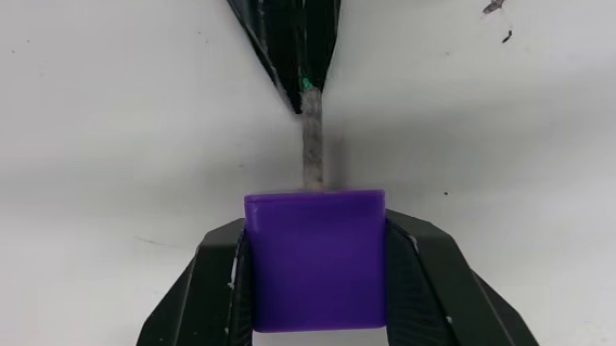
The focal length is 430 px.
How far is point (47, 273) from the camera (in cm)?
11.2
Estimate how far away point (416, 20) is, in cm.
11.4
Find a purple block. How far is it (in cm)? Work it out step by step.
Position in the image: (316, 259)
Endpoints: (314, 192), (319, 330)
Size in the image = sqrt((319 - 314)^2 + (330 - 192)^2) = 138 px
Actual size: about 2.8 cm
Distance from the camera = focal length * actual size / size in the image = 430 * 2.8 / 138 = 8.7 cm
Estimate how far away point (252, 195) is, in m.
0.09
